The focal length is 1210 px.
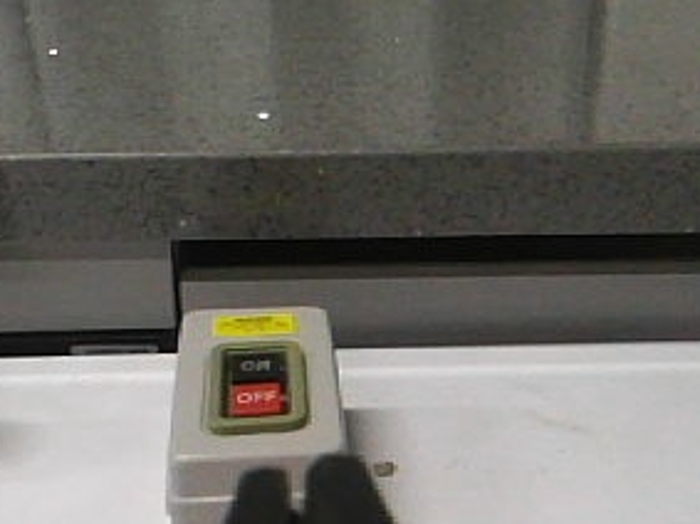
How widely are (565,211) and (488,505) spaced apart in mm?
135

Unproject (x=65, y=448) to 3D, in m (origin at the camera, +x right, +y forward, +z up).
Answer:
(-0.110, 0.471, -0.072)

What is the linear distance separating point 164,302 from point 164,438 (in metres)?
0.082

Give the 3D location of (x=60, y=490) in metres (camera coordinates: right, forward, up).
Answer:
(-0.106, 0.446, -0.084)

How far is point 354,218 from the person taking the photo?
0.509m

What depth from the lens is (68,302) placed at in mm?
537

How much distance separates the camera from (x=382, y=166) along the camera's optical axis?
500 millimetres

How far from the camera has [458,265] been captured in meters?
0.540

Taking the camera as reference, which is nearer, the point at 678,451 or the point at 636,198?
the point at 678,451

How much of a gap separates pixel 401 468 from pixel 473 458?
28 mm

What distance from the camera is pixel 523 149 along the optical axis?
1.651 feet

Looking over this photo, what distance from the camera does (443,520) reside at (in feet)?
1.429

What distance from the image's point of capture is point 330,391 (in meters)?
0.416

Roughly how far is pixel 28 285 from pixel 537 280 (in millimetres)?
225

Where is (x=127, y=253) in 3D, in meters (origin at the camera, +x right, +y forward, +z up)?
(-0.097, 0.526, 0.004)

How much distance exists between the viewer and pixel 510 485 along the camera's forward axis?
1.490ft

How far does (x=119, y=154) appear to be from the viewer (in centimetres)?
49.5

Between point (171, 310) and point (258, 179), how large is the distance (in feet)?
0.272

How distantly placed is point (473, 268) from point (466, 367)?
4.4 centimetres
